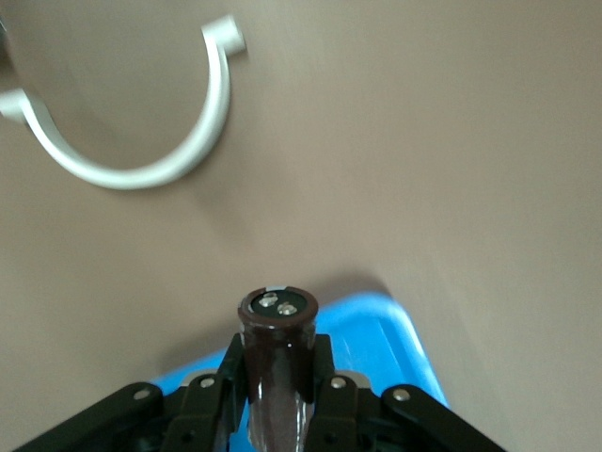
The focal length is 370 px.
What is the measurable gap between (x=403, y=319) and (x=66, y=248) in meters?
0.293

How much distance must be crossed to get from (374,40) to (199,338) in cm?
28.9

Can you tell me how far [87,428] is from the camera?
9.4 cm

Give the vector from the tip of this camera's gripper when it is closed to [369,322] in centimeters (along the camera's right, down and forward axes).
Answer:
(6.6, 1.7, 14.9)

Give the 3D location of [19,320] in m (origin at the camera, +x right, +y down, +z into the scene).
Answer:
(-0.260, 0.083, 0.330)

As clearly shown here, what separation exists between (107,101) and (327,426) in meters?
0.311

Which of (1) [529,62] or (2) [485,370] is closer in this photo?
(1) [529,62]

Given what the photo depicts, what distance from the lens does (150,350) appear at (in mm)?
328

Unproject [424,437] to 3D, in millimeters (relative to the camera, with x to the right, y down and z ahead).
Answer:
(31, 53, 93)

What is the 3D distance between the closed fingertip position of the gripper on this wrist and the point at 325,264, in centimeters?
15.2

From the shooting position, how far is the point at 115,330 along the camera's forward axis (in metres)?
0.327

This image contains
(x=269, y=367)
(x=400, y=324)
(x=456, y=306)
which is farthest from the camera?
(x=456, y=306)

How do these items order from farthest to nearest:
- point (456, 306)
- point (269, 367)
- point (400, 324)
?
point (456, 306) > point (400, 324) > point (269, 367)

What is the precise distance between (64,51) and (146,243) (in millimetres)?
170

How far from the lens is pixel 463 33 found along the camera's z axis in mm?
280

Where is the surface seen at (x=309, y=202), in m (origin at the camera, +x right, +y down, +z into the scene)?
(0.005, -0.022, 0.303)

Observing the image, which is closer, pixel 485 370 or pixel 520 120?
pixel 520 120

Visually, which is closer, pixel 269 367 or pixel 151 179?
pixel 269 367

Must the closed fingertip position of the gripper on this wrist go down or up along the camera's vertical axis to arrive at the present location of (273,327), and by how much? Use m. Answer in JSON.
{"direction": "up", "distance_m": 0.028}

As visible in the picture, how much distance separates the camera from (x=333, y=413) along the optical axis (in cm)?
9.6

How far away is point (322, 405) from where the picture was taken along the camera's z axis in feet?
0.337

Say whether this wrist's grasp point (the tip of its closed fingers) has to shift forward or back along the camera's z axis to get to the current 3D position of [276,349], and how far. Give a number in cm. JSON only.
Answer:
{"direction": "back", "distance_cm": 3.3}

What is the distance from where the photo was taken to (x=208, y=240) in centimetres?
31.1

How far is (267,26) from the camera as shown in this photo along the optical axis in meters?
0.286

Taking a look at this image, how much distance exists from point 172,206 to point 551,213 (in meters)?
0.314

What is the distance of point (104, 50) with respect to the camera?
0.965ft

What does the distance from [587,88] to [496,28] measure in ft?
0.281
